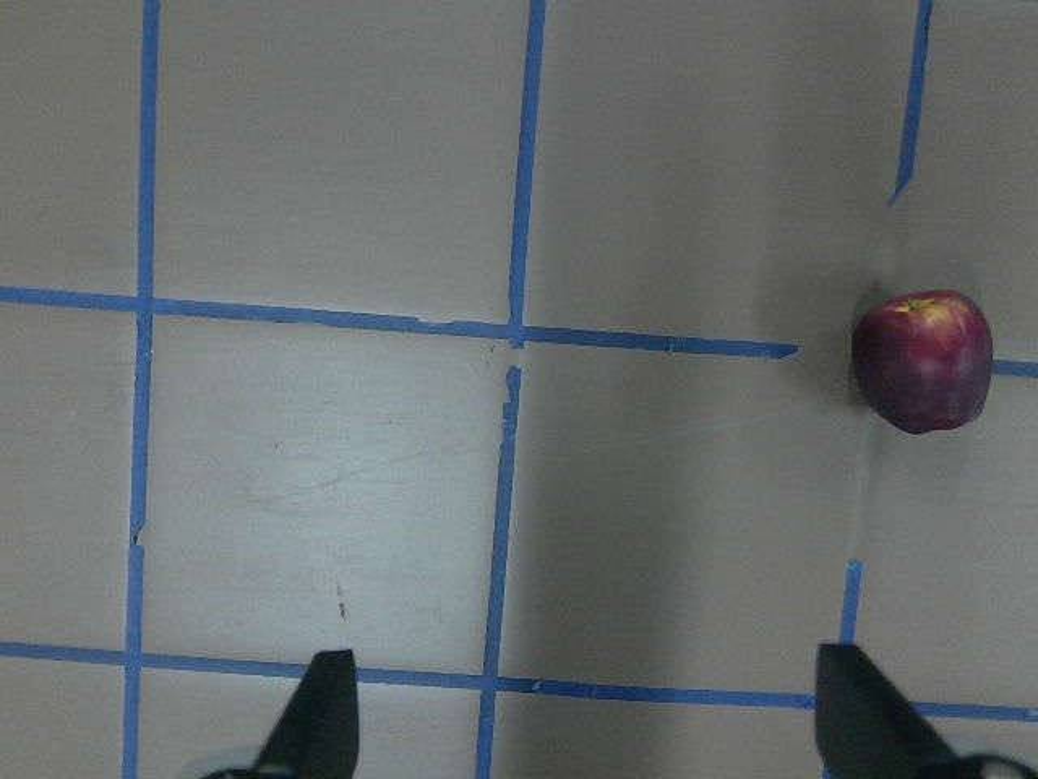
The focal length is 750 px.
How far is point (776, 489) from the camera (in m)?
0.50
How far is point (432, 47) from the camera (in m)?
0.47
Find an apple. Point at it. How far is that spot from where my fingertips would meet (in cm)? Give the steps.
Where the fingertips would meet: at (581, 662), depth ≈ 16.0 cm
Apple: at (920, 348), depth ≈ 43.2 cm
Ahead = object depth - fingertip depth = 43.2 - 16.0 = 27.2 cm
Right of the fingertips ≈ 21.6 cm
Down from the fingertips ≈ -8.3 cm
Total distance = sqrt(ahead^2 + right^2 + down^2) = sqrt(27.2^2 + 21.6^2 + (-8.3)^2) = 35.7 cm
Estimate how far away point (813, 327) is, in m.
0.49
